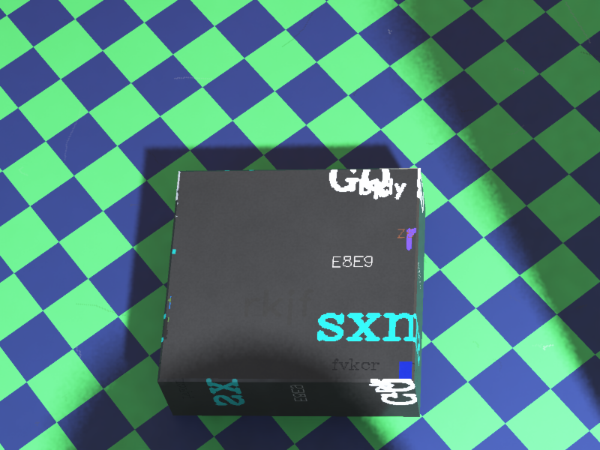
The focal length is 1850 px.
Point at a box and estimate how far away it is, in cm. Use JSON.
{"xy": [295, 293], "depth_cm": 59.6}
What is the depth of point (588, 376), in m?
0.601
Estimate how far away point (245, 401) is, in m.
0.598
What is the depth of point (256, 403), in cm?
59.9
